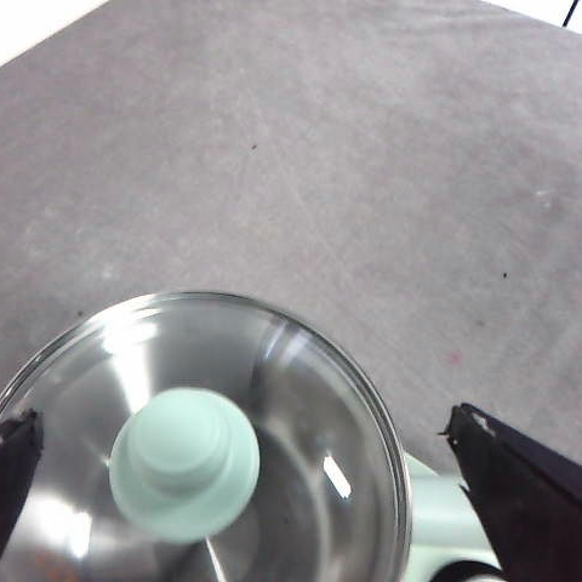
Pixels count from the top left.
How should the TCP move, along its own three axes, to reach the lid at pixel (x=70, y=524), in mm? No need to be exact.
Left 65 mm, down 79 mm and forward 54 mm.

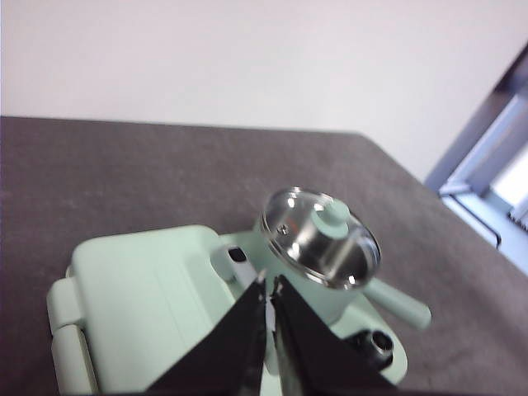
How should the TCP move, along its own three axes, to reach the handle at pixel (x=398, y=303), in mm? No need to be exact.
Right 155 mm, down 208 mm and forward 279 mm.

